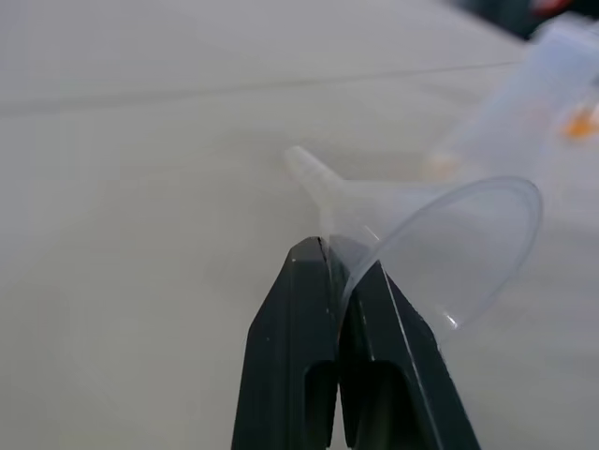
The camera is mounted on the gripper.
Tell me the distance from the camera to the point at (421, 322). (Unit: centimeters) Round it.
6
Tell me the distance from the camera to the point at (323, 291). (Unit: centimeters) Round it.
7
Tell me the distance from the camera to the point at (316, 281). (Unit: centimeters) Round it.
7
Tell me the distance from the camera to the point at (304, 293). (Unit: centimeters) Round it.
7
Tell me the distance from the camera to the point at (369, 283). (Unit: centimeters) Round it.
7
Tell me the distance from the camera to the point at (257, 322). (Unit: centimeters) Round it.
6
What distance is the point at (245, 367) from the camera at, in centimeters? Round it.
6
